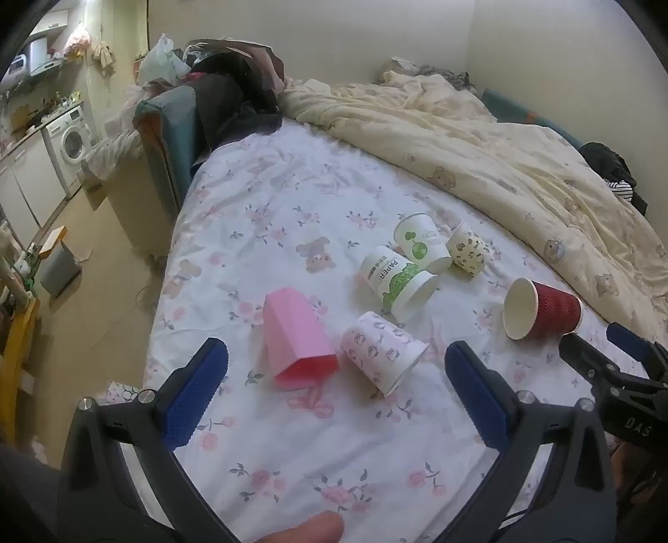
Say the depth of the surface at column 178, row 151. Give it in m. 0.404 meters
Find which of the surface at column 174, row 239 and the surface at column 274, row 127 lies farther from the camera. The surface at column 274, row 127
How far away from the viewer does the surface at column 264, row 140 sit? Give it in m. 0.629 meters
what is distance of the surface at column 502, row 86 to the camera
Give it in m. 1.004 meters
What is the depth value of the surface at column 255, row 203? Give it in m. 0.440 meters
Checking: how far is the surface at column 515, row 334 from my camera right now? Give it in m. 0.286 meters
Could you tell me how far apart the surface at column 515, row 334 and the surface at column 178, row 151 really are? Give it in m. 0.660 meters
